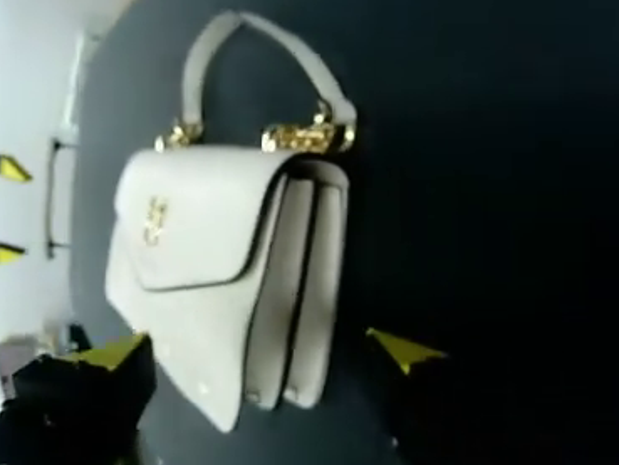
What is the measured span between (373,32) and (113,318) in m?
0.514

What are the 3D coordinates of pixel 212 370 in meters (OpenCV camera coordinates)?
(-0.043, 0.064, 0.151)

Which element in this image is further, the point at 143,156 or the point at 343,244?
the point at 143,156

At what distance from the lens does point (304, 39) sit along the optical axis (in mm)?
190

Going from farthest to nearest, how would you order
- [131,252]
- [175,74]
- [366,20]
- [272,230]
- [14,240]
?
1. [14,240]
2. [175,74]
3. [131,252]
4. [366,20]
5. [272,230]

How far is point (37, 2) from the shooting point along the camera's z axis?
1657 mm

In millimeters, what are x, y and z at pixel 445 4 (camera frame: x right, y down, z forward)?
(65, -98, 127)

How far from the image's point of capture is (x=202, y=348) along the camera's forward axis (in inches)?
6.20

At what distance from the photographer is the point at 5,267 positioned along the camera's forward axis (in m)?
2.006

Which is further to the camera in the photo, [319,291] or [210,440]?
[210,440]

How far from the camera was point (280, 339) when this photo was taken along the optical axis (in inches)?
6.67

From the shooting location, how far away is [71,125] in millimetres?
2097

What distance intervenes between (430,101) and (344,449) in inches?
7.03

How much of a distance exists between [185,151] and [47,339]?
312.1 centimetres

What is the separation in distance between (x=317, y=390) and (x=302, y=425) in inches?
1.45

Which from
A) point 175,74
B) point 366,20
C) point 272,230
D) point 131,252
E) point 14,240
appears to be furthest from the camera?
point 14,240

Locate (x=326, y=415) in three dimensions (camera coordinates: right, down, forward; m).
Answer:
(0.012, 0.102, 0.182)

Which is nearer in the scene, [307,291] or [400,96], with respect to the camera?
[400,96]

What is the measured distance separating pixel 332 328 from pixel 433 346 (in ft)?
0.173

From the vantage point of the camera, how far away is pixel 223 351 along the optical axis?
14.5cm

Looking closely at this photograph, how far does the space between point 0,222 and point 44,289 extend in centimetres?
66.2

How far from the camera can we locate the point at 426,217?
5.68 inches

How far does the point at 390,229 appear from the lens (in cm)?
15.7
